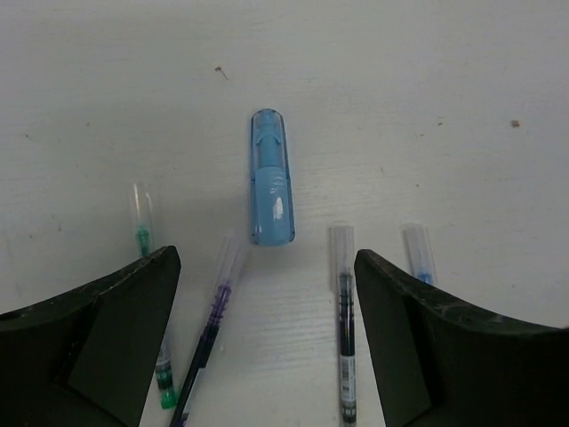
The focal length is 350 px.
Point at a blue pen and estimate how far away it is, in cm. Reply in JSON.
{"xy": [415, 235], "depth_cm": 23.6}
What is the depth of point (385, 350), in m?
0.106
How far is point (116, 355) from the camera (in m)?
0.094
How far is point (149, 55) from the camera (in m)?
0.219
